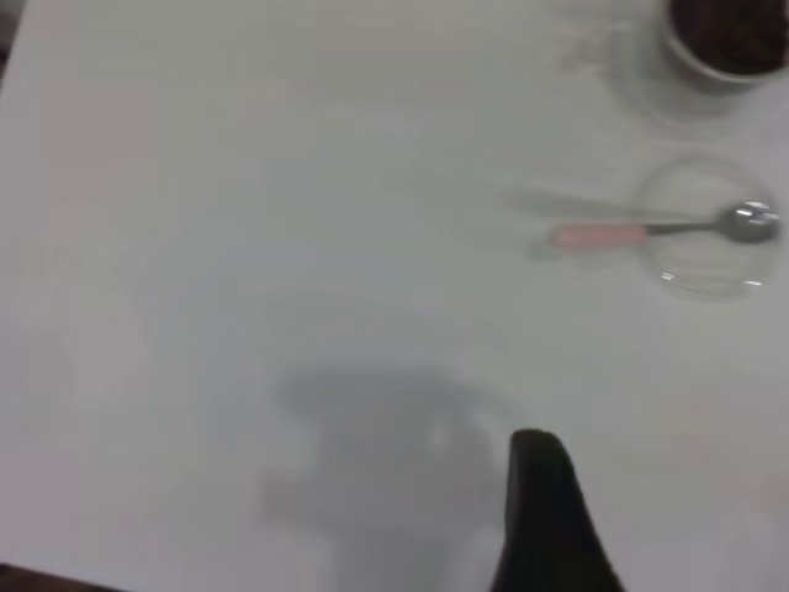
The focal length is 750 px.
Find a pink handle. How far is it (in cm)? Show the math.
Location: (568, 237)
Edge pixels: (551, 238), (646, 236)
Span in pixels = √((646 − 551)² + (238 − 236)²) = 95 px
Real span ≈ 5.6 cm
Distance from the camera = focal length × real span ÷ span in pixels = 750 × 5.6 ÷ 95 = 44.2 cm
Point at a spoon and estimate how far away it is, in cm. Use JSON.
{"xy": [748, 222], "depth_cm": 45.5}
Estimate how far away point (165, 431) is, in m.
0.45
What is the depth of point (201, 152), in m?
0.47
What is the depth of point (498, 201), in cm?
46.5
